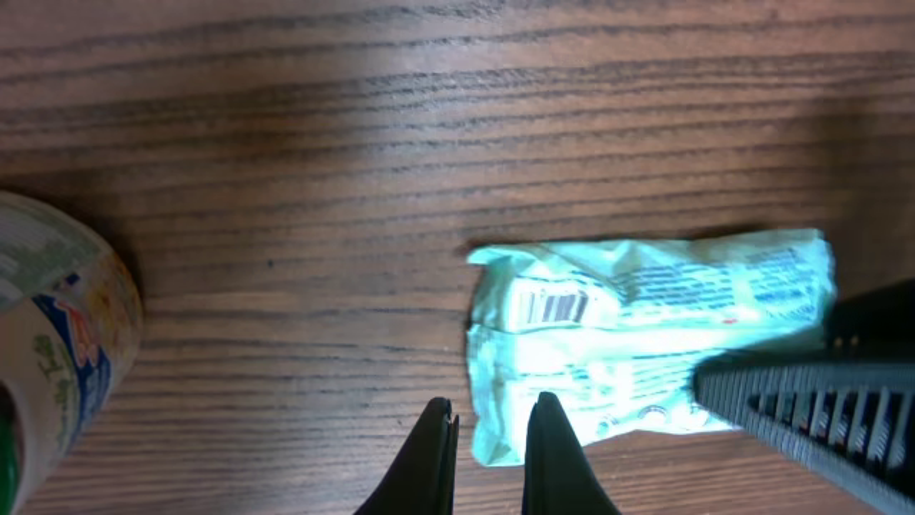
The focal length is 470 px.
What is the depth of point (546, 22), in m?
0.140
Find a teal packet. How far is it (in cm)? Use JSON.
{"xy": [602, 315], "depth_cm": 14.9}
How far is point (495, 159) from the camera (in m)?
0.148
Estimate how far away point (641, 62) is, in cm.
15.0
